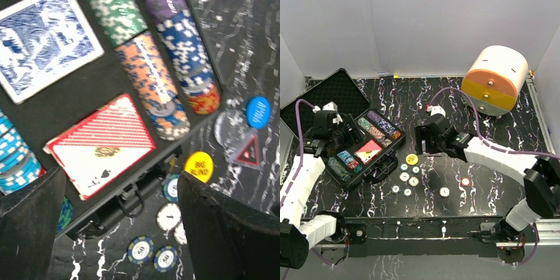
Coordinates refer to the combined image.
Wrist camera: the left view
Input: What lateral correction lines the TCP up with the blue-backed deck located at (34, 47)? Tell me briefly.
Output: Just about 7.1 cm to the left.
Input: How far should I advance the hand so its fingertips are level with the red-backed deck located at (105, 140)? Tell me briefly.
Output: The red-backed deck located at (105, 140) is 7.2 cm ahead.
Input: How far apart sideways are the gripper tips and the red-backed deck located at (105, 140), and in what direction? Tell me briefly.
Output: 1.5 cm to the left, more or less.
